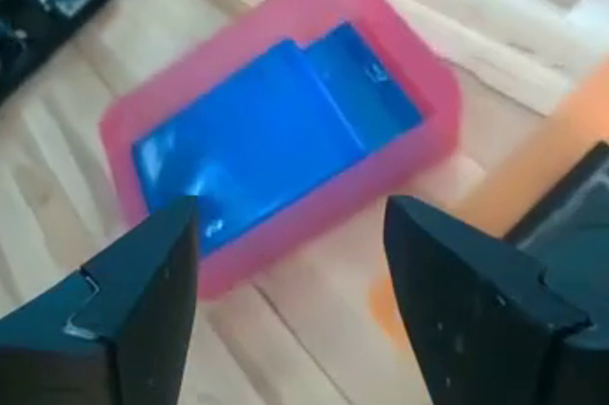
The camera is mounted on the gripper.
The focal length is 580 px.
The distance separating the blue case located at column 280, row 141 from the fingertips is 341 mm.
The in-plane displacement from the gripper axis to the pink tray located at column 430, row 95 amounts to 117 mm right and 65 mm down.
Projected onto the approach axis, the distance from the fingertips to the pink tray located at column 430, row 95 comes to 302 mm.
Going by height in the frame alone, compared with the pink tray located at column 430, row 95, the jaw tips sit lower.
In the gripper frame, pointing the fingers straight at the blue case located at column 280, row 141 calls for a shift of 10 mm right and 109 mm down.
